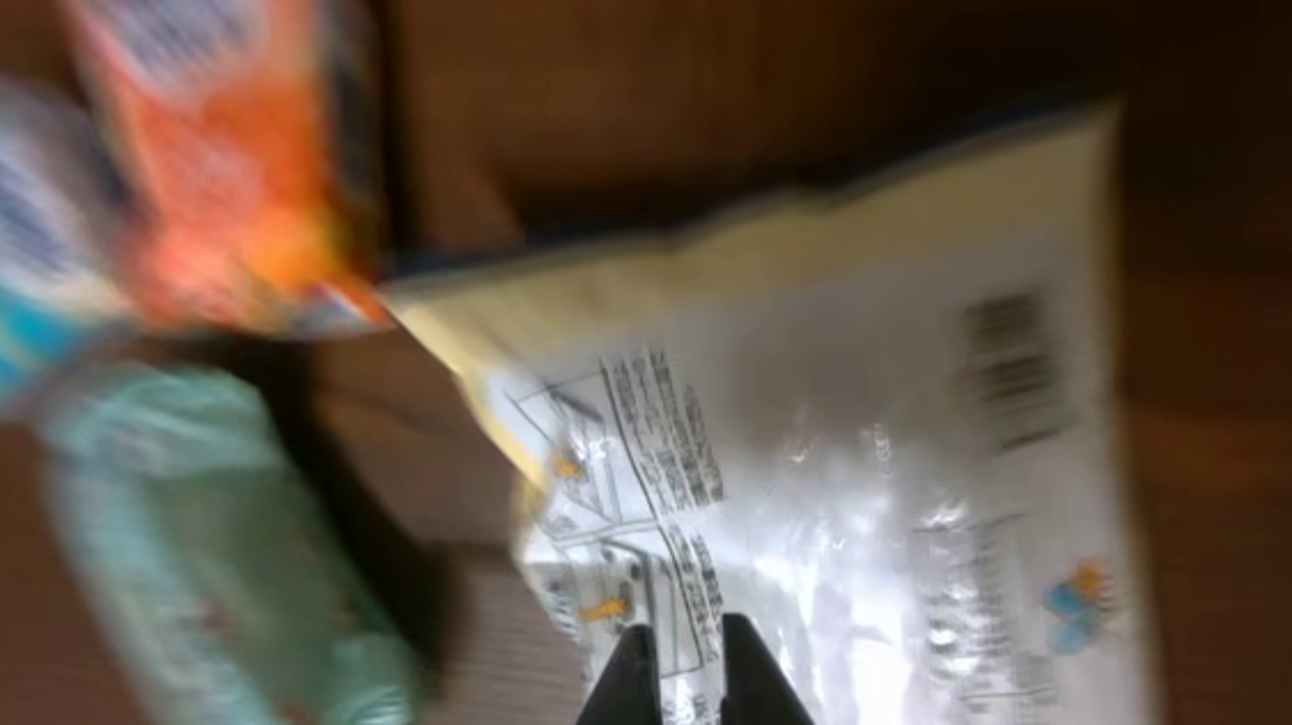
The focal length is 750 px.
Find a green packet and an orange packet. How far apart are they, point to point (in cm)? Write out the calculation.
Green packet: at (262, 650), depth ≈ 15.9 cm
Orange packet: at (226, 76), depth ≈ 14.6 cm
Offset in the image plane ≈ 11.8 cm
Depth offset = 15.9 - 14.6 = 1.3 cm
Distance = sqrt(offset in the image plane^2 + depth offset^2) = sqrt(11.8^2 + 1.3^2) = 11.9 cm
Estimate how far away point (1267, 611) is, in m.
0.16
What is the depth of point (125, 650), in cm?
21.4
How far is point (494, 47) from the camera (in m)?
0.17
